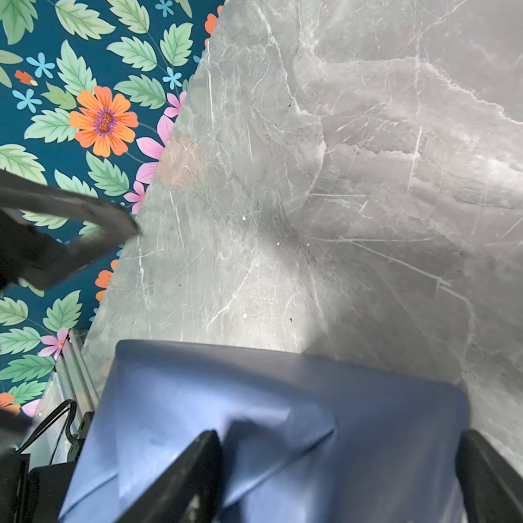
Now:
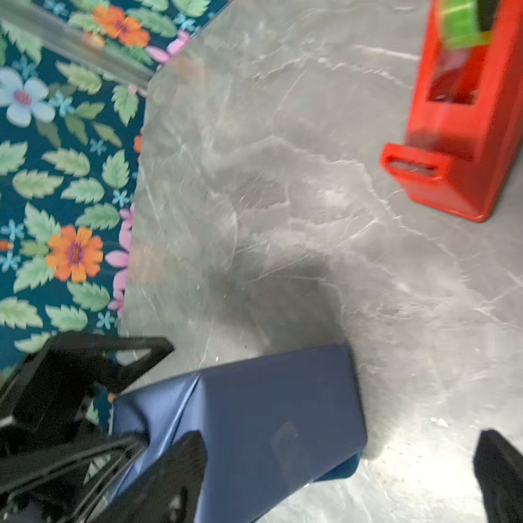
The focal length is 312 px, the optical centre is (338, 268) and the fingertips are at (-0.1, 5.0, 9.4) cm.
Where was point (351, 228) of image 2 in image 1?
out of view
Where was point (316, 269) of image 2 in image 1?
[439, 263]
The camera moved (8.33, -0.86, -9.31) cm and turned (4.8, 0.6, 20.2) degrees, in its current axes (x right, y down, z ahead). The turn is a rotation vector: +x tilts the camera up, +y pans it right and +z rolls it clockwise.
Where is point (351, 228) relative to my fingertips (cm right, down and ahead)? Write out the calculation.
Same point in image 1: out of view, so can't triangulate
Depth by eye ≈ 27.7 cm
Right of the camera ≈ 1.1 cm
Down from the camera ≈ -3.3 cm
From the fingertips = (right, down, depth) - fingertips = (1.1, -3.3, 27.7) - (-0.1, 5.0, 9.4) = (1.2, -8.3, 18.3) cm
Between the fingers? no
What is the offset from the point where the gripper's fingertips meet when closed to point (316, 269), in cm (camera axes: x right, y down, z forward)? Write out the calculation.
Same point in image 1: (439, 263)
Lens distortion: small
With the camera's turn undone = (439, 263) rotated by (-4.8, -0.6, -20.2) degrees = (432, 255)
Disparity in x = 432 - 316 = 116 px
Pixels from centre = 432 - 338 = 94 px
Depth = (focal length * move right - pixels from centre * move ahead) / disparity = (312 * 8.33 - 94 * (-9.31)) / 116 = (2598.96 - (-875.14)) / 116 = 3474.1 / 116 = 29.9 cm
Right of the camera = (x - centre x) * depth / focal length = (316 - 338) * 29.9 / 312 = -2.1 cm
Down from the camera = (y - centre y) * depth / focal length = (269 - 268) * 29.9 / 312 = 0.1 cm
From the fingertips = (right, down, depth) - fingertips = (-2.1, 0.1, 29.9) - (-0.1, 5.0, 9.4) = (-2.0, -4.9, 20.5) cm
Between the fingers? no
